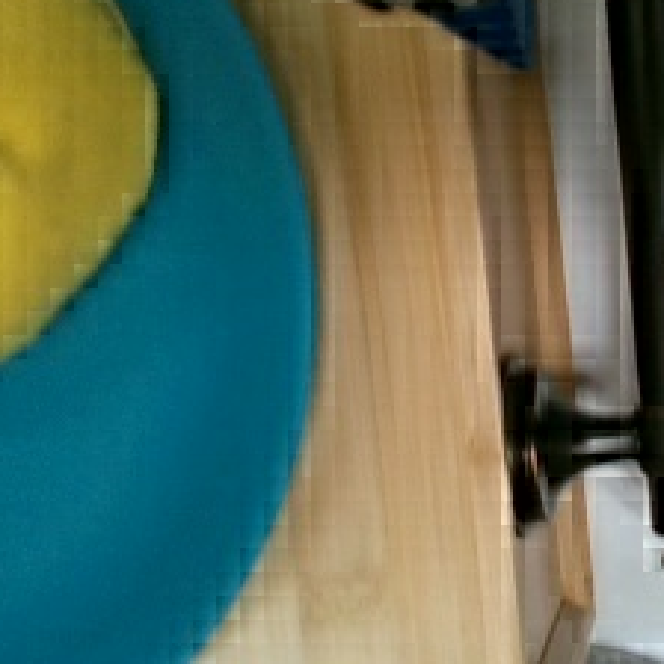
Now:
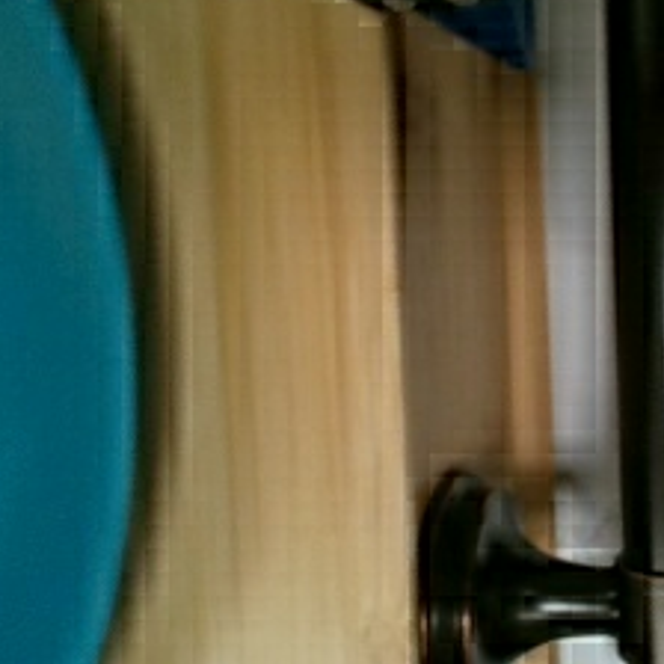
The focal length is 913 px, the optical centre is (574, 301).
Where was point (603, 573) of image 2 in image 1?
[625, 421]
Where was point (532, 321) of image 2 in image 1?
[552, 249]
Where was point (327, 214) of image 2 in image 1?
[427, 157]
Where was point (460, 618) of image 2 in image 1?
[529, 451]
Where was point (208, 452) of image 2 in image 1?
[353, 327]
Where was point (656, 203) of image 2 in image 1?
[651, 140]
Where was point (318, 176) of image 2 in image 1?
[419, 130]
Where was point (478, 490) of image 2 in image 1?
[528, 368]
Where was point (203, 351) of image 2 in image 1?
[345, 257]
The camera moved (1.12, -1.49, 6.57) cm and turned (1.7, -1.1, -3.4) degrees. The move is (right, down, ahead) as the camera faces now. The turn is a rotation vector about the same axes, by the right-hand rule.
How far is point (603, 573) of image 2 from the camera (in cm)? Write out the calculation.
Match in image 1: (625, 421)
Lens distortion: small
With the camera's turn undone = (625, 421) rotated by (-1.7, 1.1, 3.4) degrees = (635, 452)
Disparity in y = 452 − 573 = -121 px
Pixels from centre = 452 − 301 = 151 px
Depth = (focal length × move down − pixels from centre × move ahead) ÷ disparity = (913 × (-1.49) − 151 × 6.57) ÷ (-121) = (-1360.37 − 992.07) ÷ (-121) = -2352.44 ÷ (-121) = 19.4 cm
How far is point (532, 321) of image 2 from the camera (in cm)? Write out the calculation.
Match in image 1: (552, 249)
Lens distortion: small
With the camera's turn undone = (552, 249) rotated by (-1.7, 1.1, 3.4) degrees = (572, 275)
Disparity in y = 275 − 321 = -46 px
Pixels from centre = 275 − 301 = -26 px
Depth = (focal length × move down − pixels from centre × move ahead) ÷ disparity = (913 × (-1.49) − (-26) × 6.57) ÷ (-46) = (-1360.37 − (-170.82)) ÷ (-46) = -1189.55 ÷ (-46) = 25.9 cm
